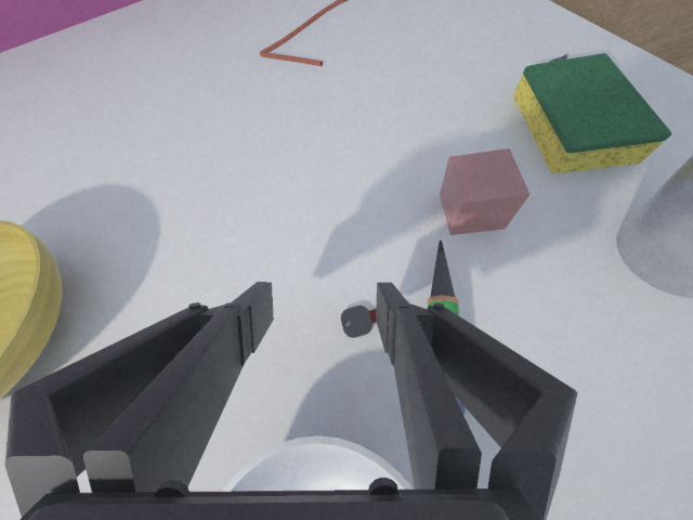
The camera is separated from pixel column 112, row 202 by 10.4 in.
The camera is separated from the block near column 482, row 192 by 6.5 in.
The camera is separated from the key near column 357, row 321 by 6.9 in.
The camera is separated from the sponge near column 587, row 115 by 7.6 in.
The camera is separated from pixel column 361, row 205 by 8.7 in.
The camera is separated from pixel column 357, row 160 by 9.5 in.
